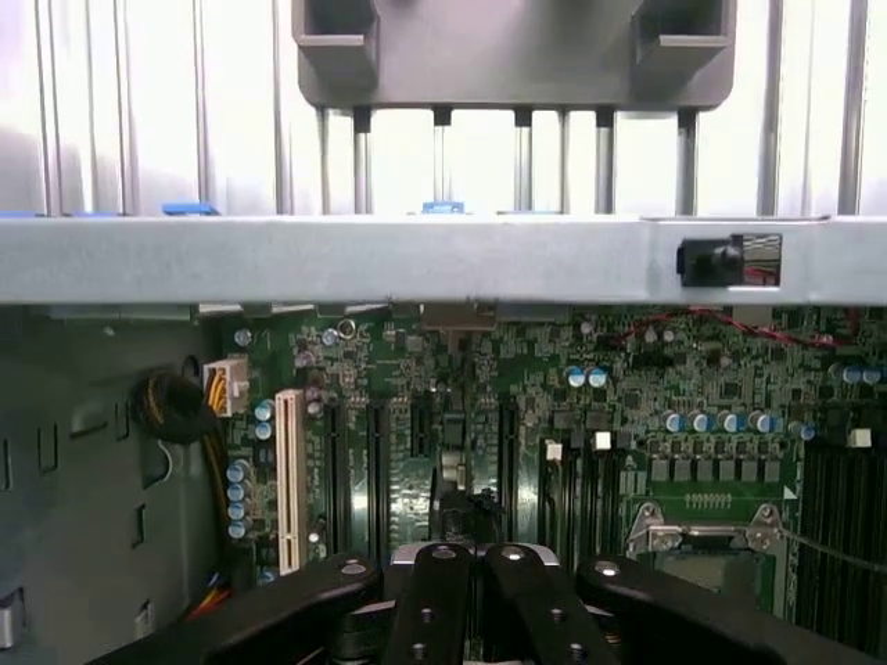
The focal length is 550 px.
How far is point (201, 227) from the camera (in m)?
0.105
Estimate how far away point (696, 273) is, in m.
0.103
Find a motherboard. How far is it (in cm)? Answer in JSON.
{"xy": [642, 432], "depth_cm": 25.5}
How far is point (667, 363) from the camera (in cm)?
24.5
